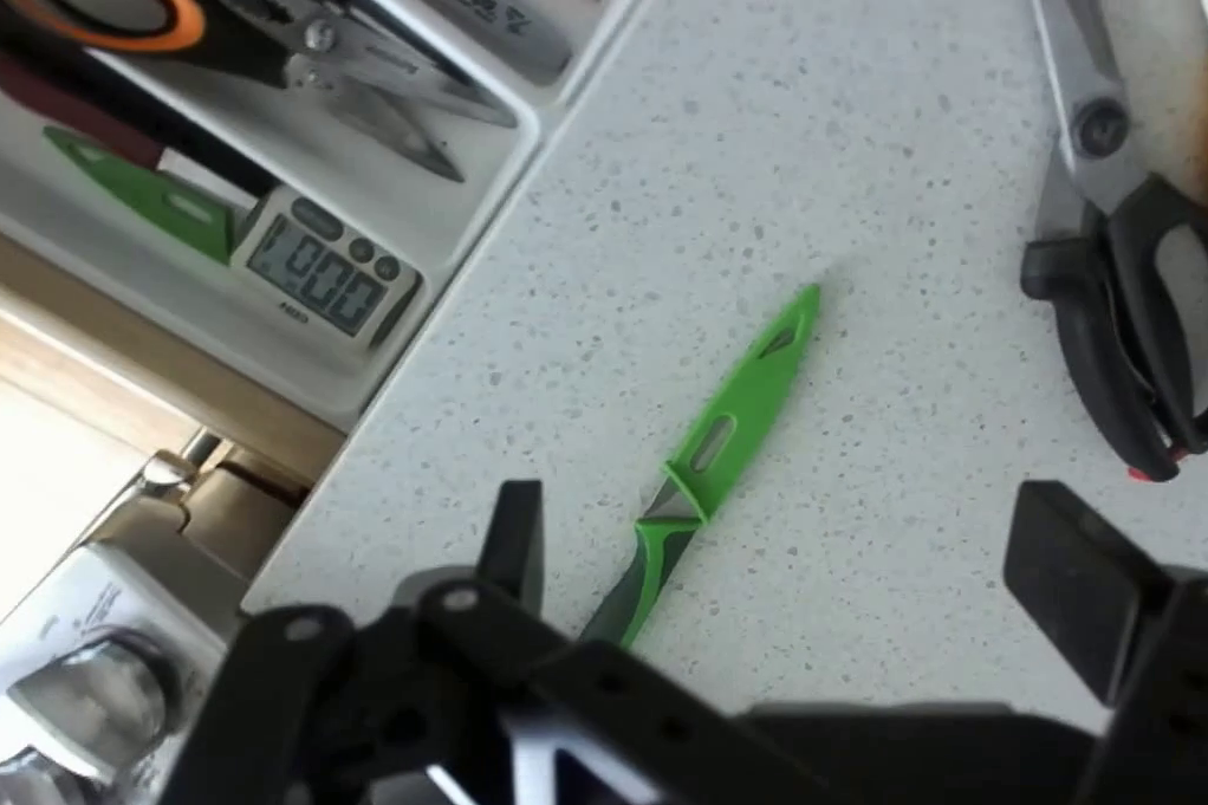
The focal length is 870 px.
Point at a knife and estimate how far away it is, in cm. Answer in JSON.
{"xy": [706, 465], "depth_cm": 34.7}
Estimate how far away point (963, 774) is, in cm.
8.7
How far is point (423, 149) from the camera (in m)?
0.44
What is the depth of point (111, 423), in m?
1.21
